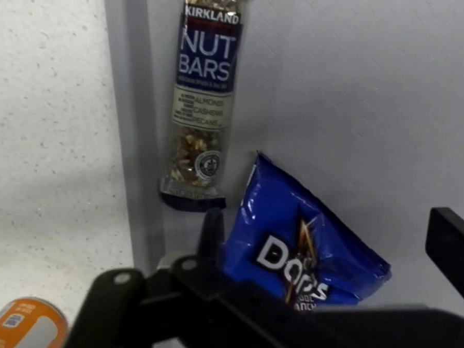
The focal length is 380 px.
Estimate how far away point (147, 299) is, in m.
0.106
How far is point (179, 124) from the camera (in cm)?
23.5
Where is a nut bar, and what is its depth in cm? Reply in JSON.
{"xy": [203, 103], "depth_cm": 22.6}
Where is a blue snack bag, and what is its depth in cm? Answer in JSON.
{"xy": [300, 228], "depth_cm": 23.3}
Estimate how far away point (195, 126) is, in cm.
23.2
